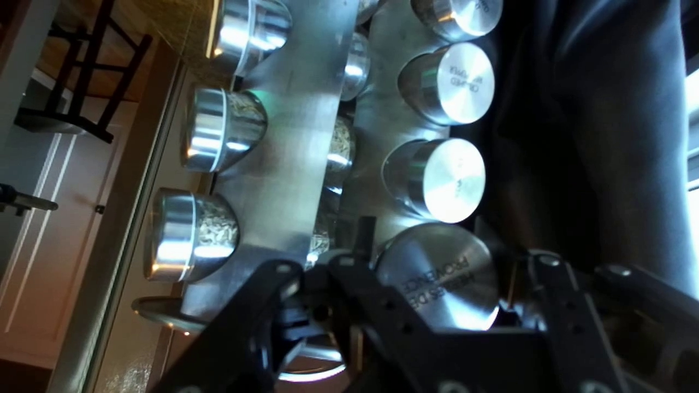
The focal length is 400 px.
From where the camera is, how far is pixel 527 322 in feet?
0.350

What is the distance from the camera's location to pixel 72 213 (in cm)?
333.6

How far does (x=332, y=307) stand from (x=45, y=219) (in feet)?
13.427

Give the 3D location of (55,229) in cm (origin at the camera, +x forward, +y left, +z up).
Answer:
(330.1, 244.5, -26.2)

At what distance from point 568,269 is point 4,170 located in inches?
153.01

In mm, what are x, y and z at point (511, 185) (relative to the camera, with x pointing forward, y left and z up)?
(363, -144, 11)

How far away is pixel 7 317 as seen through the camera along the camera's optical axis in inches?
121.18

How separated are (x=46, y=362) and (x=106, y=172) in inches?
59.80

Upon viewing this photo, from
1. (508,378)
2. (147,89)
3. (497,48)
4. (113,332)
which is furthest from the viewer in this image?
(147,89)

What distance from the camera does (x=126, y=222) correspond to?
77.7 cm

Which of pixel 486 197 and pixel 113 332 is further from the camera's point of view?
pixel 113 332

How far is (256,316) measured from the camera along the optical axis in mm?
97

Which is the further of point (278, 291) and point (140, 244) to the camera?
point (140, 244)

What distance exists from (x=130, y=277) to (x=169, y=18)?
465 mm

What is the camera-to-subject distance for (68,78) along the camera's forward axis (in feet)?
8.050

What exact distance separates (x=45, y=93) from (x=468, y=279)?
3216 millimetres

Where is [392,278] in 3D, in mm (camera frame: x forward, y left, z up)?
(149, -15, -30)

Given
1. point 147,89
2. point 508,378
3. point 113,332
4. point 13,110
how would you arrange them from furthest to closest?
point 13,110, point 147,89, point 113,332, point 508,378

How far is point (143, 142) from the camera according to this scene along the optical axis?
0.825 m

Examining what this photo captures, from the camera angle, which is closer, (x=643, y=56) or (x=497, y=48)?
(x=643, y=56)

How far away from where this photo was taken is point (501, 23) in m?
0.365

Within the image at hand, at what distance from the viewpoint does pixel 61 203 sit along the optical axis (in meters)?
3.360

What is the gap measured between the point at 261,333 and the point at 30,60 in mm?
2325
